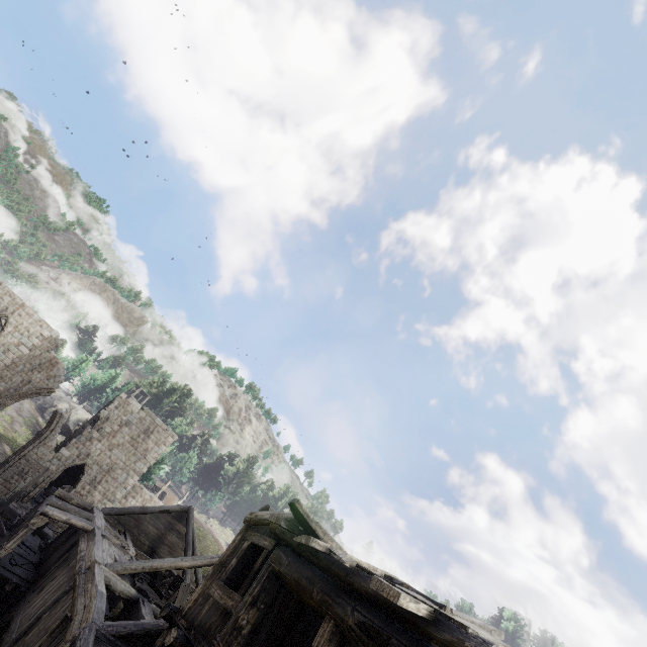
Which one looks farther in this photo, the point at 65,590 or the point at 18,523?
the point at 18,523

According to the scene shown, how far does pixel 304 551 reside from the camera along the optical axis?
6.64m

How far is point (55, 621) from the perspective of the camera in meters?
10.5

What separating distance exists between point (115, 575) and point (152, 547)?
33.4 ft

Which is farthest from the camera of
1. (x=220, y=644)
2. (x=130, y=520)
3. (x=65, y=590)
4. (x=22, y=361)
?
(x=22, y=361)

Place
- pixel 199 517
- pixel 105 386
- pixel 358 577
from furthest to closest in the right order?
pixel 105 386, pixel 199 517, pixel 358 577

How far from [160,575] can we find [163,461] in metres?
36.2

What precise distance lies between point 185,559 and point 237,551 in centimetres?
823

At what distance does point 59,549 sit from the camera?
1681 cm

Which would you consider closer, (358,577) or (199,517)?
(358,577)

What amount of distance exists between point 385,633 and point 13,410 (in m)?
58.5

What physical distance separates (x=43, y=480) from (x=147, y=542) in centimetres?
997

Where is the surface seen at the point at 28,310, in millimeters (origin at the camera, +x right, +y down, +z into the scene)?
(-22816, -978, 25047)

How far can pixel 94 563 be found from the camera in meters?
12.7

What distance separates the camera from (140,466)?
27828mm

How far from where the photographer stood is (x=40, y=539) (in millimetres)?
21703

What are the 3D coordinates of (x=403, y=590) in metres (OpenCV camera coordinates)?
(1.18, 3.92, 4.74)

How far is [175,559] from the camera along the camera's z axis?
14.1 meters

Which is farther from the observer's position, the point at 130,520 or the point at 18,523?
the point at 130,520

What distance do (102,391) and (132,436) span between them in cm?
6085

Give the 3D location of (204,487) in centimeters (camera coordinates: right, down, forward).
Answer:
(-2301, 3182, 6266)

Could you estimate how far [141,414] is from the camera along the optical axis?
2859cm

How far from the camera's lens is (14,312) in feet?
80.4
